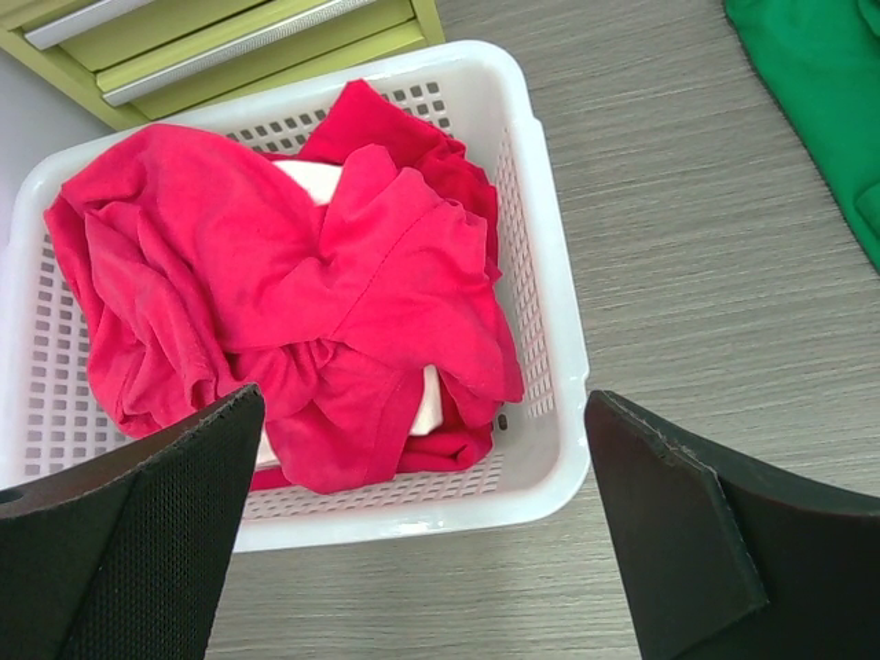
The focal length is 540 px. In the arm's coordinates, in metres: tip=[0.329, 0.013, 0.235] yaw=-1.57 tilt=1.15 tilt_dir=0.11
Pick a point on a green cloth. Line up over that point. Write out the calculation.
Green cloth: pixel (814, 48)
Going straight down, the gripper lands at: (507, 442)
Error right in the image: about 0.212 m
Error up in the image: about 0.251 m
Image right, in the arm's axes = (cos(yaw), sin(yaw)) = (cos(-1.57), sin(-1.57)) = (0.001, -1.000)
Image up, in the arm's axes = (-sin(yaw), cos(yaw)) = (1.000, 0.001)
Move = error right * image right + error up * image up = 0.212 * (0.001, -1.000) + 0.251 * (1.000, 0.001) = (0.251, -0.212) m
Goal = tip + move = (0.329, 0.013) + (0.251, -0.212) = (0.580, -0.199) m
Length of the move = sqrt(0.251^2 + (-0.212)^2) = 0.329 m
Lined up already (within 0.02 m)? 0.329 >= 0.02, so no
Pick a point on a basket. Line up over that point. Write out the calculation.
Basket: pixel (465, 85)
Going straight down, the gripper lands at: (507, 442)
Error right in the image: about -0.009 m
Error up in the image: about 0.202 m
Image right, in the arm's axes = (cos(yaw), sin(yaw)) = (cos(-1.57), sin(-1.57)) = (0.001, -1.000)
Image up, in the arm's axes = (-sin(yaw), cos(yaw)) = (1.000, 0.001)
Move = error right * image right + error up * image up = -0.009 * (0.001, -1.000) + 0.202 * (1.000, 0.001) = (0.202, 0.009) m
Goal = tip + move = (0.329, 0.013) + (0.202, 0.009) = (0.531, 0.022) m
Length of the move = sqrt(0.202^2 + 0.009^2) = 0.202 m
Lined up already (within 0.02 m)? 0.202 >= 0.02, so no
